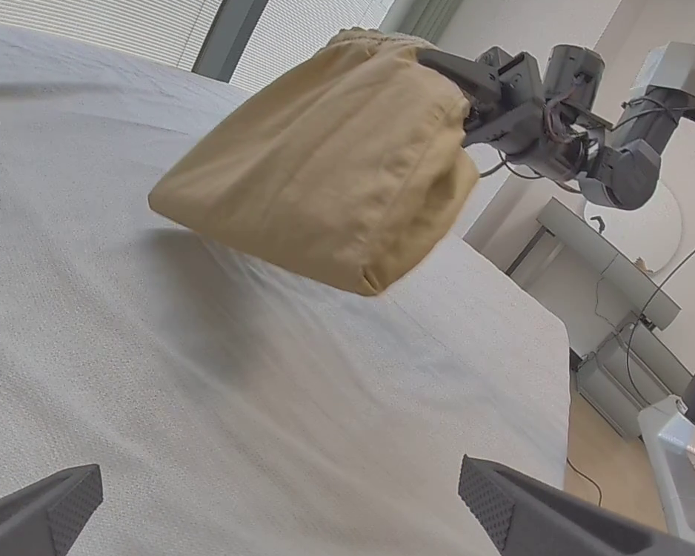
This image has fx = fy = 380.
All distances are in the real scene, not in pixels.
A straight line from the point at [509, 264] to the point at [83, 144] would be 2.613 meters long.
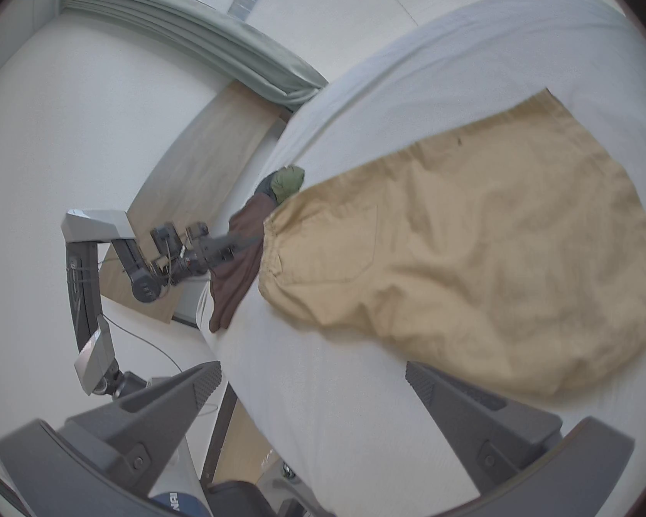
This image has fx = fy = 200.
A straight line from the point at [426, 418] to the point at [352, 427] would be 0.074 meters long.
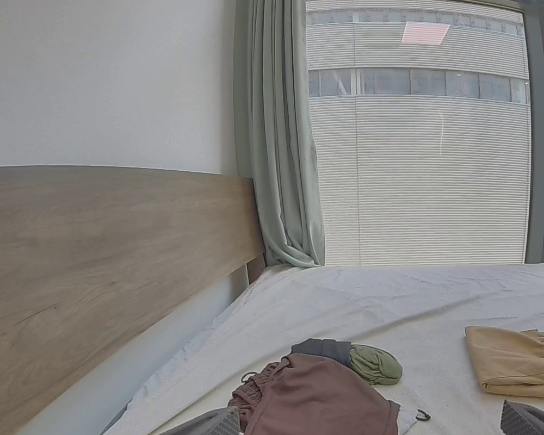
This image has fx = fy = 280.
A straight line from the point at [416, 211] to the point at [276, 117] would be 0.899 meters long.
